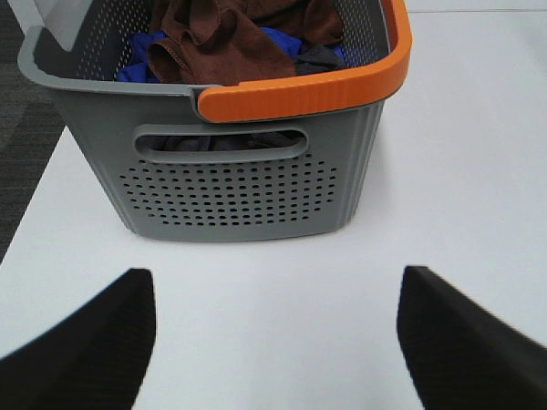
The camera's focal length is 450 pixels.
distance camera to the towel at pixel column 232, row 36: 43 cm.
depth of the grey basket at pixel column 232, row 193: 36 cm.
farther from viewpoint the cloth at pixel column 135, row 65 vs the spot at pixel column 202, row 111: The cloth at pixel column 135, row 65.
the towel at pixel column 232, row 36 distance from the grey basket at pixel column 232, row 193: 17 cm.
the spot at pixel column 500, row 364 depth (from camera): 8 cm.
